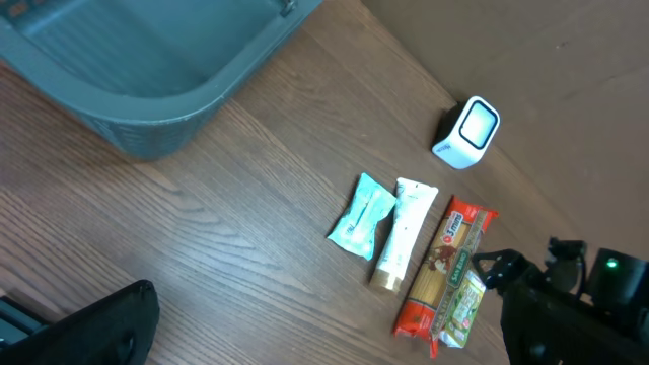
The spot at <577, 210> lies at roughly 804 millimeters from the camera.
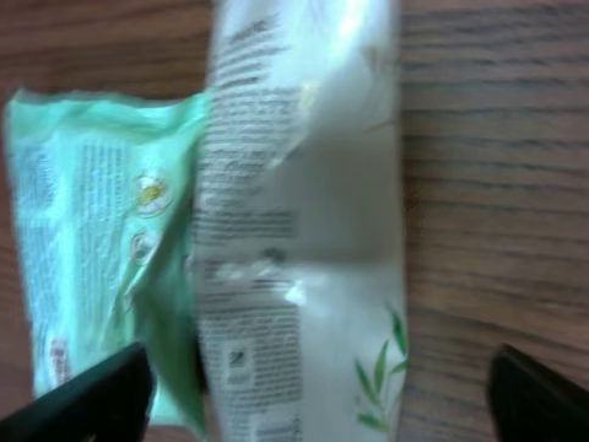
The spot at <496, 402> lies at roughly 88 millimeters from the camera.
